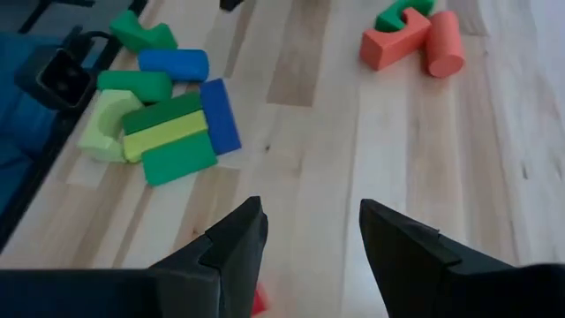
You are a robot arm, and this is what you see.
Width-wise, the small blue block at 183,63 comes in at 3 cm.
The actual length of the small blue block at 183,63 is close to 7 cm.
